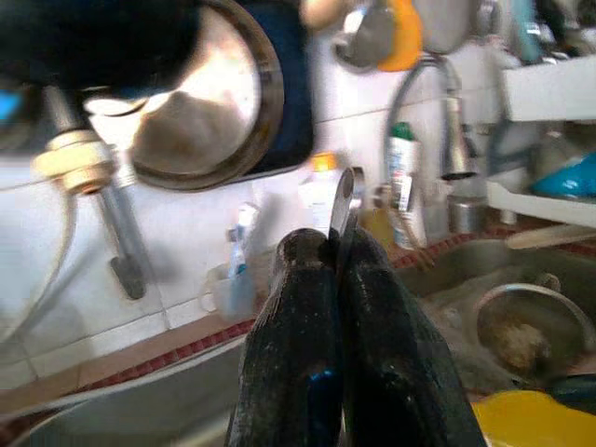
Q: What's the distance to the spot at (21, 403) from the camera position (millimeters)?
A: The spot at (21, 403) sits about 508 millimeters away.
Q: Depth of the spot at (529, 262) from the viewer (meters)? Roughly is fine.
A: Around 0.73 meters.
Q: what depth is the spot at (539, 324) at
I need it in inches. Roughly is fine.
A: Roughly 26 inches.
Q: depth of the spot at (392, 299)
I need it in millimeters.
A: About 68 millimeters.
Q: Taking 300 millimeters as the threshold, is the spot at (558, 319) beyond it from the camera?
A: yes
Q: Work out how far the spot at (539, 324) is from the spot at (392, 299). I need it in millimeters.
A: It's about 740 millimeters.
